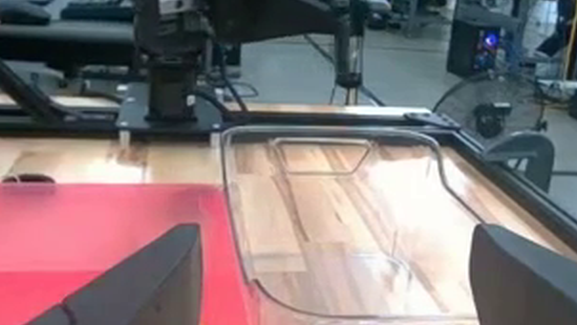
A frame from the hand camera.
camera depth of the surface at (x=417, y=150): 78.3 centimeters.
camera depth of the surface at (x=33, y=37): 100.4 centimeters.
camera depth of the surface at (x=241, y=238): 53.0 centimeters.
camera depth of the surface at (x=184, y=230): 10.2 centimeters.
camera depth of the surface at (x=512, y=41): 434.0 centimeters.
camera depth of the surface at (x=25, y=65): 103.6 centimeters.
